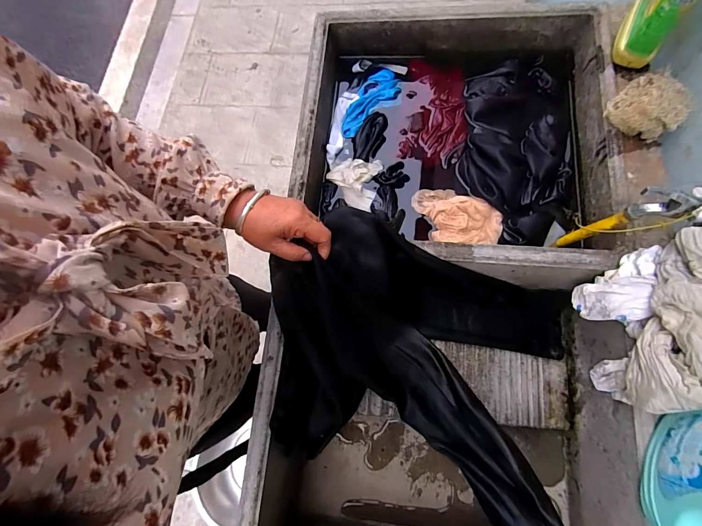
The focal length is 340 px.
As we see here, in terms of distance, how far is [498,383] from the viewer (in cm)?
57.0

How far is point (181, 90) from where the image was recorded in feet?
5.194

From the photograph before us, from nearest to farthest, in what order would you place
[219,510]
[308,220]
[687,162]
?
1. [308,220]
2. [687,162]
3. [219,510]

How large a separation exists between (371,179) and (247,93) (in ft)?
3.838

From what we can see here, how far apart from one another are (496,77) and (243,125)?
116.8cm

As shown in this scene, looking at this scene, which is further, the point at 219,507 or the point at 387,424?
the point at 219,507

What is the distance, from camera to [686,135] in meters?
0.509

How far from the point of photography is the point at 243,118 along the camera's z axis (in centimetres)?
152.7

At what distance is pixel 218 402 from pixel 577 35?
2.862ft

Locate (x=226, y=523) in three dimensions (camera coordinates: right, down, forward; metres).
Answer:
(-0.367, 0.773, 1.017)

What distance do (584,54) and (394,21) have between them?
1.155 feet

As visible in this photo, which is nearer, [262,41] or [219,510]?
[219,510]

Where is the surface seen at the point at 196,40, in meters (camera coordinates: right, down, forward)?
(-0.714, -1.031, 1.609)

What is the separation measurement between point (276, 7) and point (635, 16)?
156.8 cm

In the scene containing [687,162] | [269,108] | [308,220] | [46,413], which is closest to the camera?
[46,413]

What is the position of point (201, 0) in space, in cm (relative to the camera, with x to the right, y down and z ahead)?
(-73.3, -129.4, 171.0)

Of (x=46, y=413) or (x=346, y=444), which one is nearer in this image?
(x=46, y=413)

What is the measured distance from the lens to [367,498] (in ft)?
1.983

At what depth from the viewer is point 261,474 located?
478 mm

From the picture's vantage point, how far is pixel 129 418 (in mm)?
213

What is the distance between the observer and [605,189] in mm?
527

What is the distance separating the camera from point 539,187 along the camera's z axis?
60.8cm

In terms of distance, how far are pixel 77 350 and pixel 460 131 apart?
666 mm
